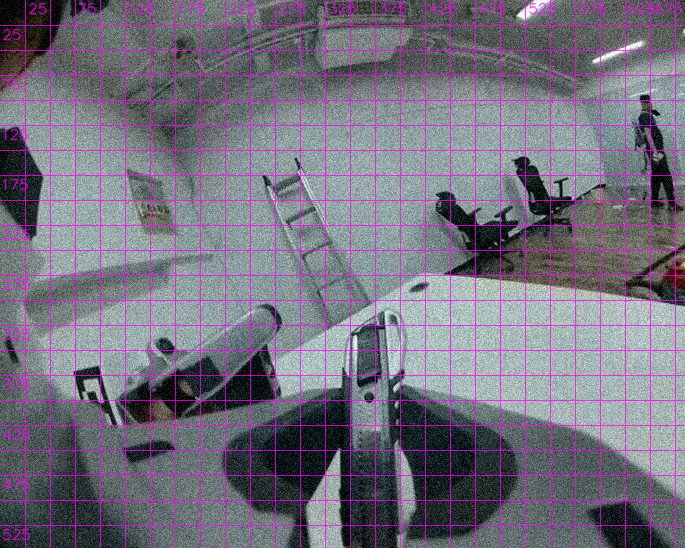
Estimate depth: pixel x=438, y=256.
~7.4 feet
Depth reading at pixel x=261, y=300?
~6.9 feet
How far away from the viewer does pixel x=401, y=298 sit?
~1.9 feet
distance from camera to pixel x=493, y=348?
~0.8 feet
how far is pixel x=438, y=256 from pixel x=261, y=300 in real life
~6.9 feet
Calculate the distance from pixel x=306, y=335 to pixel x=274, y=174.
~5.8 feet
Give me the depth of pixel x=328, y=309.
~7.1 feet
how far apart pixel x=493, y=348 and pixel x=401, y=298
~1.1 feet
